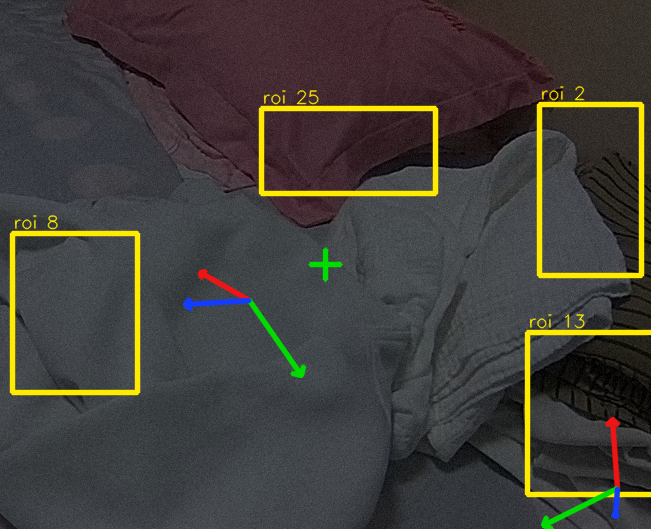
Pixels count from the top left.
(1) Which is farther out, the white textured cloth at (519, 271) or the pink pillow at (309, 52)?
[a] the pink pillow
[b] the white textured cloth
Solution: a
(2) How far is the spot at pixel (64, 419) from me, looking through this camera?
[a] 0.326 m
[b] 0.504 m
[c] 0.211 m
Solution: a
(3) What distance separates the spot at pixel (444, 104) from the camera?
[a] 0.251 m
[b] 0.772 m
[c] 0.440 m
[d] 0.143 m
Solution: b
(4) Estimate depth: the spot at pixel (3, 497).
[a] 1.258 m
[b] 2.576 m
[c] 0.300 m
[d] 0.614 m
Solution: c
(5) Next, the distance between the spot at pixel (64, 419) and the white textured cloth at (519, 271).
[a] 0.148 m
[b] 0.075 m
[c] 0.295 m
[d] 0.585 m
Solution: c
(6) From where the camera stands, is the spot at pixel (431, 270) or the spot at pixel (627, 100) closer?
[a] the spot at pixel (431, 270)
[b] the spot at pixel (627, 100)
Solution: a
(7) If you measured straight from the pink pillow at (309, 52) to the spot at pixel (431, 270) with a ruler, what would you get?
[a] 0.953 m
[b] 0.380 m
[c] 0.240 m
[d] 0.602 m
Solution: b
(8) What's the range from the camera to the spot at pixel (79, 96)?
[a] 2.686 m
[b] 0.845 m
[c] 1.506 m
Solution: b
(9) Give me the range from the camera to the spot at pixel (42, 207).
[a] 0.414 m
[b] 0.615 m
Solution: a
